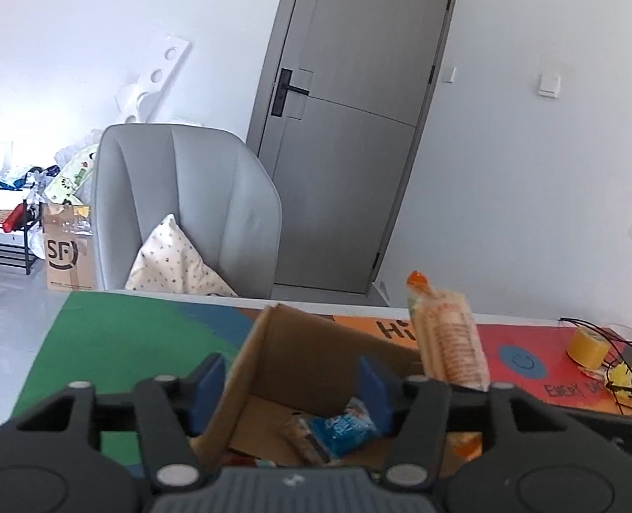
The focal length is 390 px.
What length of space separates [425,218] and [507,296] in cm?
69.6

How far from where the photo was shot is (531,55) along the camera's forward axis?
1223mm

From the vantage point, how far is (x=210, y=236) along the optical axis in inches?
34.91

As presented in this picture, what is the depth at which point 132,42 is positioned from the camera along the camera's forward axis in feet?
4.725

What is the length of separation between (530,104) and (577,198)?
442 millimetres

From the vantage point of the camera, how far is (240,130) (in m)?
1.766

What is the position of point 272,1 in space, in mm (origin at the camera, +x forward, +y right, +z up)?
(1535, -182, 1188)

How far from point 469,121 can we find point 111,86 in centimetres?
164.0

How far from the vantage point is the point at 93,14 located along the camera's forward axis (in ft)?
4.336

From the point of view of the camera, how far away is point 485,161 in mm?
1495

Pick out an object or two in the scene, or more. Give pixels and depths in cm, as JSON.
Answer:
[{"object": "open cardboard box", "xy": [276, 354], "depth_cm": 32.2}, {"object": "blue snack packet", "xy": [342, 425], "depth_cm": 29.5}, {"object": "yellow tape roll", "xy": [586, 346], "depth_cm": 56.9}, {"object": "grey armchair", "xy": [187, 212], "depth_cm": 83.9}]

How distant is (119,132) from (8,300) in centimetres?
128.4

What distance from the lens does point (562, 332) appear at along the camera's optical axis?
69.4 cm

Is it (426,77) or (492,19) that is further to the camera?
(426,77)

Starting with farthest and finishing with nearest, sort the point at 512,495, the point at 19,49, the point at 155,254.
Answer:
the point at 19,49 > the point at 155,254 > the point at 512,495

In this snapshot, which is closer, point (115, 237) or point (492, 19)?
point (115, 237)

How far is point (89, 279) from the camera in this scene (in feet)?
4.899

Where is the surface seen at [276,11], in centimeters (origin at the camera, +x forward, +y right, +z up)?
(156.0, -16.9, 114.2)
